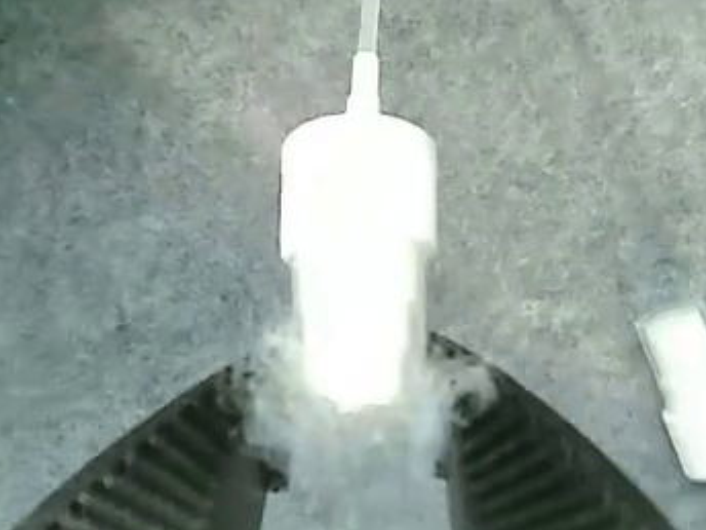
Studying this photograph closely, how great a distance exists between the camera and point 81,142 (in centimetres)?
29.4

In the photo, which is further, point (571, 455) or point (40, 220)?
point (40, 220)

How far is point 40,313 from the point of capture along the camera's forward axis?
306 millimetres

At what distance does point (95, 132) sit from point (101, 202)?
0.022 metres

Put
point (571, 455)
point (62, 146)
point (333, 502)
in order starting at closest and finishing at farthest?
point (571, 455) < point (333, 502) < point (62, 146)

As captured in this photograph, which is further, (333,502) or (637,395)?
(333,502)

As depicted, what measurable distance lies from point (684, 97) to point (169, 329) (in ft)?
0.543

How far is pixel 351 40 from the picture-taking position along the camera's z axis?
264 mm

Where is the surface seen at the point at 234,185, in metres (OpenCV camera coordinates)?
(-0.036, -0.024, 0.280)

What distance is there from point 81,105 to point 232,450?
0.676 ft

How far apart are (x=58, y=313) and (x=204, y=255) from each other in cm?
5.7

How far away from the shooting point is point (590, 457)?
105mm

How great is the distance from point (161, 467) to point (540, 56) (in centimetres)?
17.9

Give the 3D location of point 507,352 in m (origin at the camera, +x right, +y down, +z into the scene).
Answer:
(0.042, 0.024, 0.254)

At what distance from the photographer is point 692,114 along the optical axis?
0.241 m

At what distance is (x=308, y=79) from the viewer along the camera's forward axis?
0.884 ft

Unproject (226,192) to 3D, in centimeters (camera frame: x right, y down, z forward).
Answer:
(-3.9, -2.2, 28.1)

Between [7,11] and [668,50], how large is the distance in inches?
8.00

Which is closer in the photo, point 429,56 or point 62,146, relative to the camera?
point 429,56

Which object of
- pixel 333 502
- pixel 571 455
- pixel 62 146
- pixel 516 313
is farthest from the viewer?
pixel 62 146

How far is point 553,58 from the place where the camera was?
24.9cm

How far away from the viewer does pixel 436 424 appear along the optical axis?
0.120m

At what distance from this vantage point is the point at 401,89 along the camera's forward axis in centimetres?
26.2
